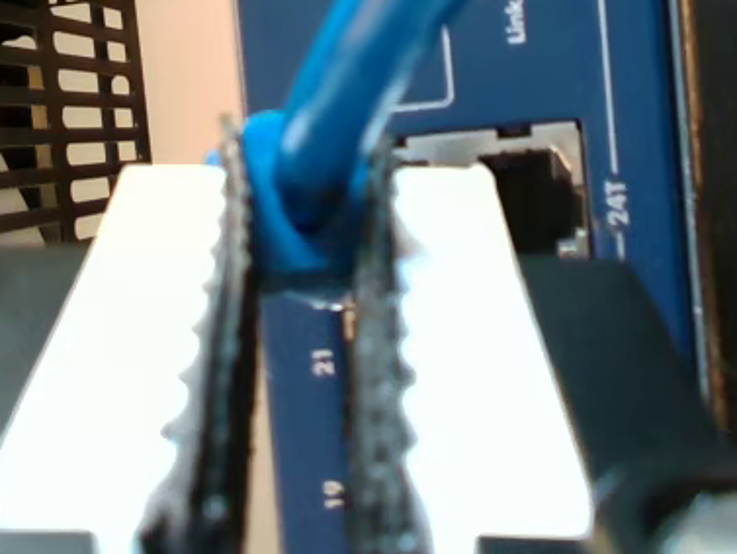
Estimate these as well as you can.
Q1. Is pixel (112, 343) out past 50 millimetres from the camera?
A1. yes

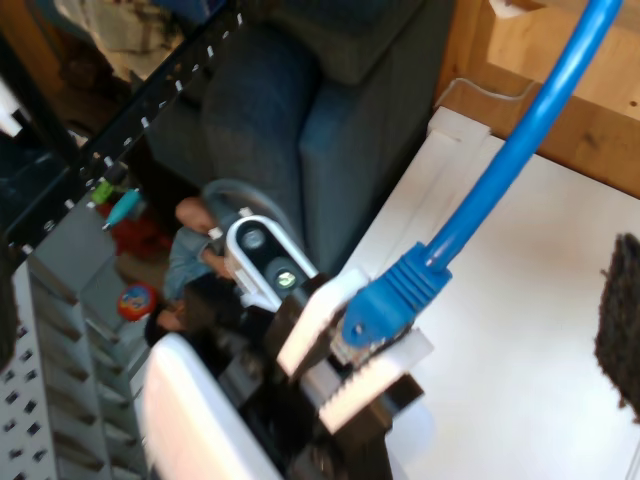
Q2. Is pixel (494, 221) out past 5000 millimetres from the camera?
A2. no

